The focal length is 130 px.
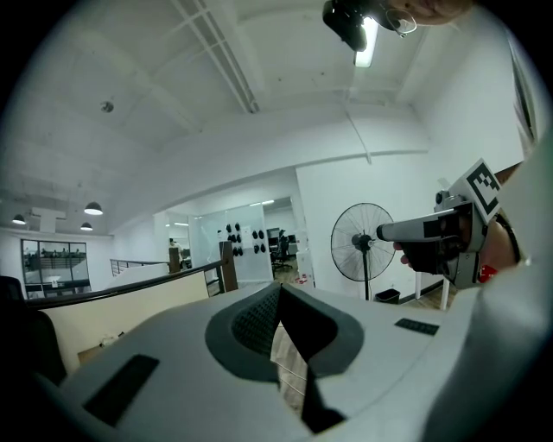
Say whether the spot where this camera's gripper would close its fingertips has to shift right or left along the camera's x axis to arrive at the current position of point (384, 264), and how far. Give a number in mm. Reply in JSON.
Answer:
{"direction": "right", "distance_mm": 1088}

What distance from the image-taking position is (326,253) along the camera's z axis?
61.53 inches

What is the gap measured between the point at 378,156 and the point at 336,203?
993 mm

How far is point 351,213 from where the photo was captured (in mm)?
1259

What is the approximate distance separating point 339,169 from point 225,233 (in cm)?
378.7

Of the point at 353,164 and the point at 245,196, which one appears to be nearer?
the point at 353,164

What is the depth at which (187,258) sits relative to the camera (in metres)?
3.754

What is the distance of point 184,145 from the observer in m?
2.247

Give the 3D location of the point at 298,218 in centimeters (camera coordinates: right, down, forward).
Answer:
(55.7, -1.3, 359.6)

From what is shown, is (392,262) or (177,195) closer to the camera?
(392,262)

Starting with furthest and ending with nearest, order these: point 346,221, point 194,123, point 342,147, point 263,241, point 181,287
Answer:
1. point 263,241
2. point 194,123
3. point 342,147
4. point 346,221
5. point 181,287

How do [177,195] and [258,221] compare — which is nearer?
[177,195]

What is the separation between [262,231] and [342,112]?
11.176 feet

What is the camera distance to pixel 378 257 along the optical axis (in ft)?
3.745

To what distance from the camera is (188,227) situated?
13.020 ft

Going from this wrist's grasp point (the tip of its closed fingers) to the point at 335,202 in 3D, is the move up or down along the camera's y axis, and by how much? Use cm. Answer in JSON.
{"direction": "up", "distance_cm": 27.2}

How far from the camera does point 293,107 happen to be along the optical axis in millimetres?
1796

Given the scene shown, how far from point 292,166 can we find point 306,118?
2.907ft

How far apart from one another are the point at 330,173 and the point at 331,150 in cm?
33.6

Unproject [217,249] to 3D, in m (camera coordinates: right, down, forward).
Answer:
(-2.082, 1.016, 4.133)

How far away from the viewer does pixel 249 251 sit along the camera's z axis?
3.882 metres

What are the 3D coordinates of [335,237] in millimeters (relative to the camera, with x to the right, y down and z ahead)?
(618, 202, 1337)

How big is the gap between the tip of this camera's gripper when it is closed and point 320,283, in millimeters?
1714

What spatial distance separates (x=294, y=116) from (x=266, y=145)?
0.701 meters

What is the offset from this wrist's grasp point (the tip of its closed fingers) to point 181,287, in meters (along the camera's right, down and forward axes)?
(-0.893, 0.577, 0.840)

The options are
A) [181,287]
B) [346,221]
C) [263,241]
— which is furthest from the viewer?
[263,241]

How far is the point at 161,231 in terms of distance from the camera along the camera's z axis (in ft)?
9.541
